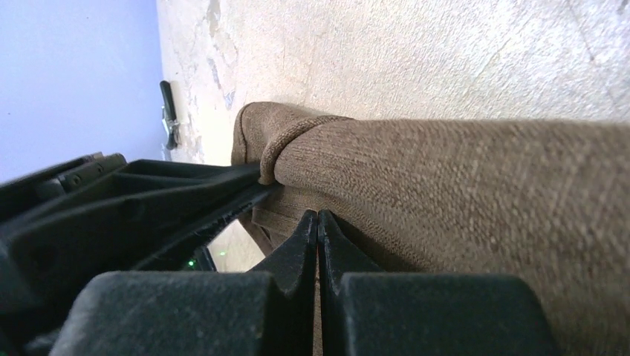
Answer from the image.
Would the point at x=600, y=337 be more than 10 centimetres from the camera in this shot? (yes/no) No
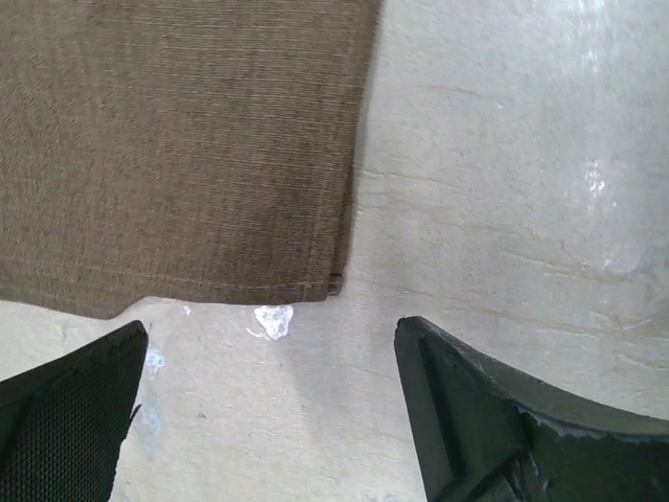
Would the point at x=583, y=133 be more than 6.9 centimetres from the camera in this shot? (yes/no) Yes
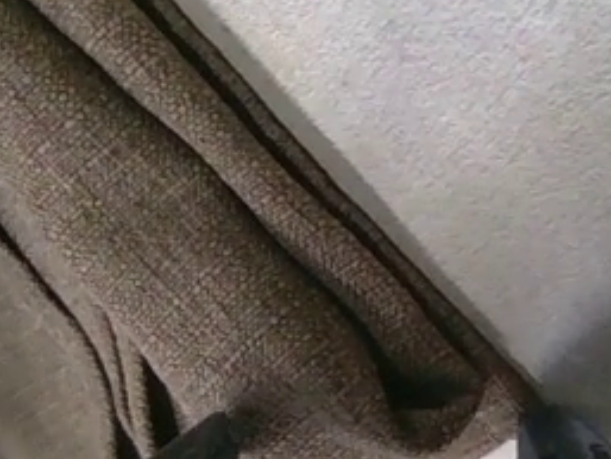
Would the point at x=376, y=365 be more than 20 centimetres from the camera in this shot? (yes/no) No
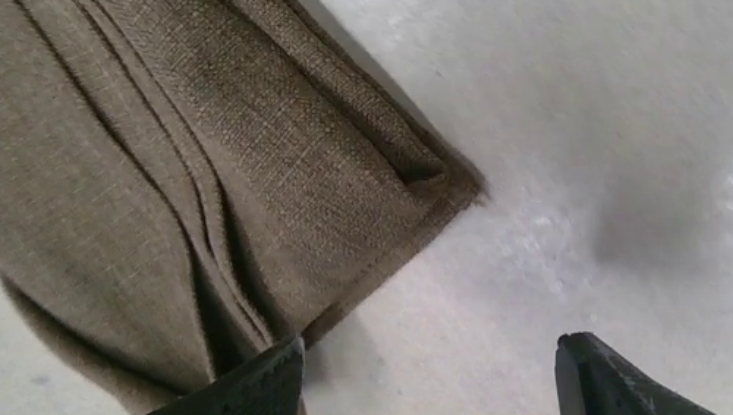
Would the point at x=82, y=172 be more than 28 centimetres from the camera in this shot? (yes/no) No
